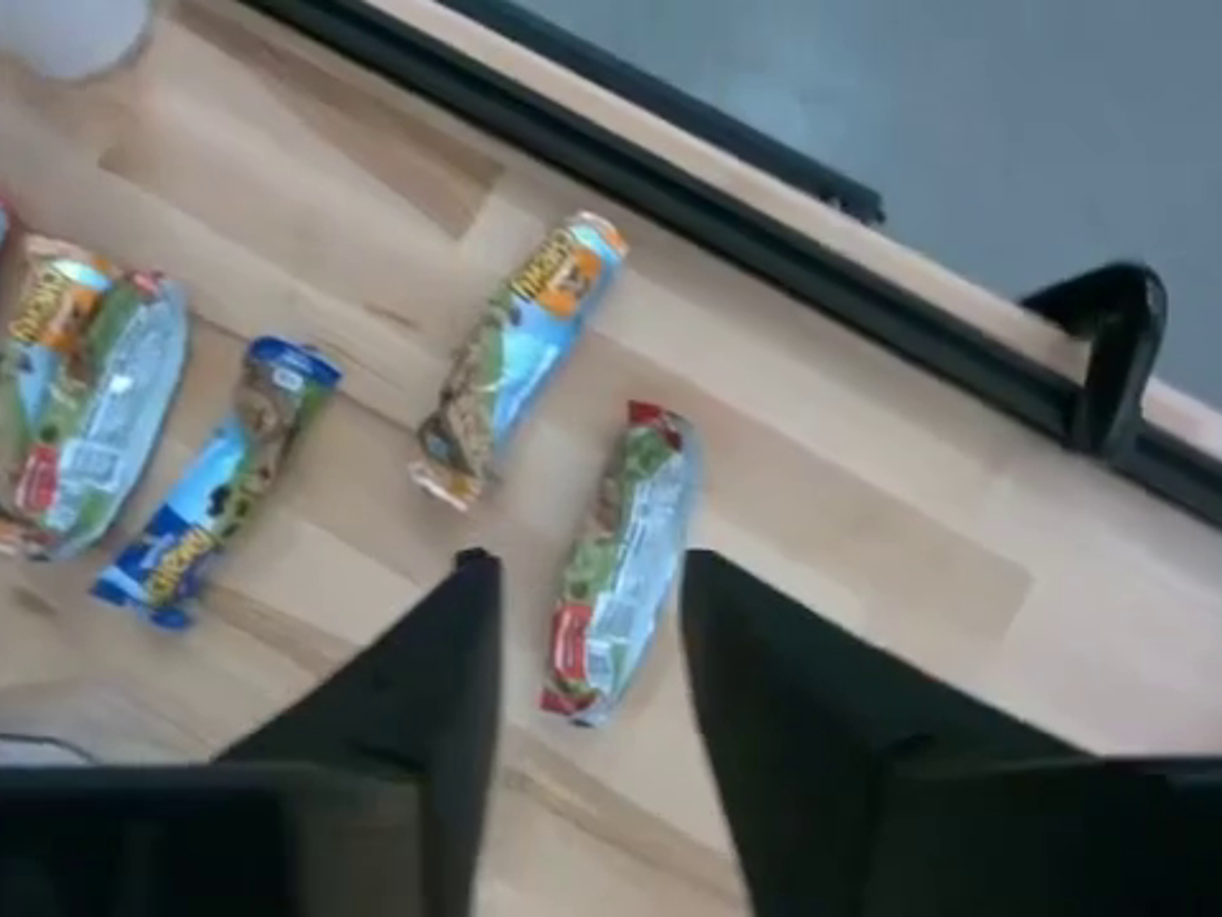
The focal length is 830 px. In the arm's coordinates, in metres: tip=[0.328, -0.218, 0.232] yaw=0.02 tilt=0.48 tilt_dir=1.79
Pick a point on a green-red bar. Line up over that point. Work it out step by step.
Green-red bar: pixel (617, 561)
Where the gripper would land: (611, 561)
Gap right in the image ~ 0.002 m
Gap up in the image ~ 0.000 m
Image right, in the arm's axes = (cos(yaw), sin(yaw)) = (cos(0.02), sin(0.02)) = (1.000, 0.020)
Image up, in the arm's axes = (-sin(yaw), cos(yaw)) = (-0.020, 1.000)
Move = gap right * image right + gap up * image up = 0.002 * (1.000, 0.020) + 0.000 * (-0.020, 1.000) = (0.002, 0.000) m
Goal = tip + move = (0.328, -0.218) + (0.002, 0.000) = (0.330, -0.218) m
Distance to move = sqrt(0.002**2 + 0.000**2) = 0.002 m
Already lined up (within 0.02 m)? 0.002 < 0.02, so yes
